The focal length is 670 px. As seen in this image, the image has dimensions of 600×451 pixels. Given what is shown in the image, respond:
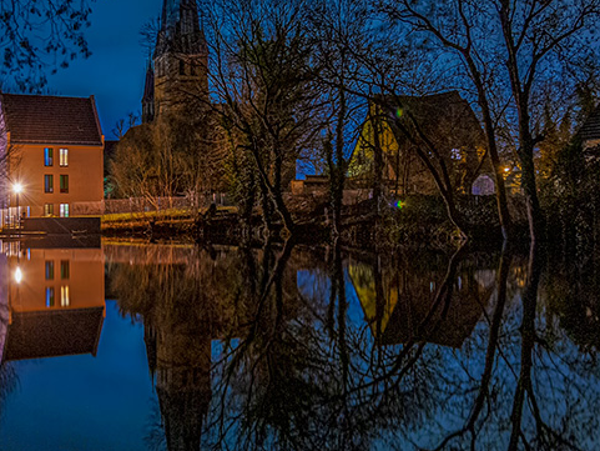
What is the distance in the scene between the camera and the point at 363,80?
17926 mm

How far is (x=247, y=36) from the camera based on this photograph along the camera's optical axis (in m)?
21.2

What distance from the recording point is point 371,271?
13623 millimetres

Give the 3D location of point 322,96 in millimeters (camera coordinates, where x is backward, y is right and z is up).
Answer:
(-21451, 655, 4099)

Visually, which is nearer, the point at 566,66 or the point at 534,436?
the point at 534,436

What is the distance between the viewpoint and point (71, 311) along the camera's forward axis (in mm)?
8931

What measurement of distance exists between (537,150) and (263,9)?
57.7 ft

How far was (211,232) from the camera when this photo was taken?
27106 mm

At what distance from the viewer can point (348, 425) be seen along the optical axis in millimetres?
4168

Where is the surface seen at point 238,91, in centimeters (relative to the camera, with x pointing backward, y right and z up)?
(-2264, -212, 458)

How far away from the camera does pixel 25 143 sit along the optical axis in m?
49.8

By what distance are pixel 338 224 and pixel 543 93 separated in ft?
42.2

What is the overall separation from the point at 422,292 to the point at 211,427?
653 centimetres

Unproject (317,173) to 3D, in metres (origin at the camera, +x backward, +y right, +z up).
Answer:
(-29.71, 0.68, 2.32)

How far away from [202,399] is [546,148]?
967 inches

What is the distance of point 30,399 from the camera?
4.66 m

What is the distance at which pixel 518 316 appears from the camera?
813 cm

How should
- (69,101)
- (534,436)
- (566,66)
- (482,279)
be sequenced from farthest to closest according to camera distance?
1. (69,101)
2. (566,66)
3. (482,279)
4. (534,436)

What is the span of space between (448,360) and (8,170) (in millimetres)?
40403

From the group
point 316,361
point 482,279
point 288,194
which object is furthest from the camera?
point 288,194

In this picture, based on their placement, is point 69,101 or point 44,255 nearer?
point 44,255

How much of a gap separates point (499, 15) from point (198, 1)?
32.7ft

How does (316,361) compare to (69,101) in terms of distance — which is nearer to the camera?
(316,361)
